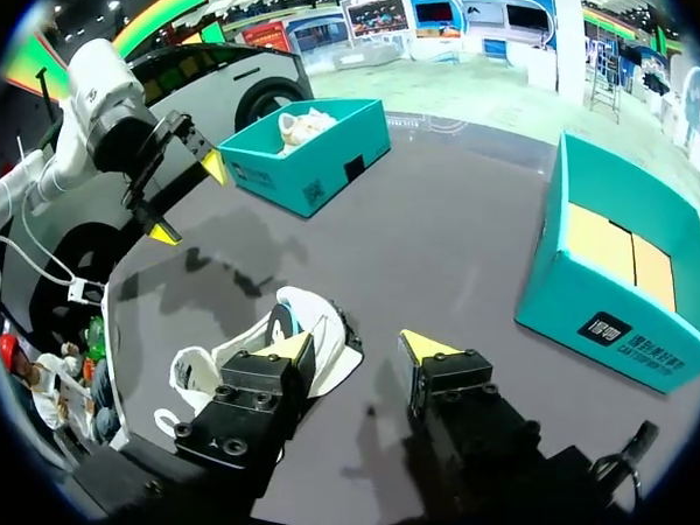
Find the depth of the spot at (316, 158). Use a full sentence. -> Along the camera's viewing axis, the spot at (316, 158) is 42.3 centimetres out.
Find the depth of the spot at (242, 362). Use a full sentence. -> Along the camera's viewing axis, the spot at (242, 362) is 8.6 centimetres out.
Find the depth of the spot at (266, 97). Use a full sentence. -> Along the camera's viewing axis, the spot at (266, 97) is 218.5 centimetres out.
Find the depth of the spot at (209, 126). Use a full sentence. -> Along the camera's viewing axis, the spot at (209, 126) is 191.4 centimetres out.
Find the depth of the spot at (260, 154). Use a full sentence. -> Along the camera's viewing axis, the spot at (260, 154) is 41.5 centimetres out.
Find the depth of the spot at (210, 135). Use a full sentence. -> Along the camera's viewing axis, the spot at (210, 135) is 197.4 centimetres out.
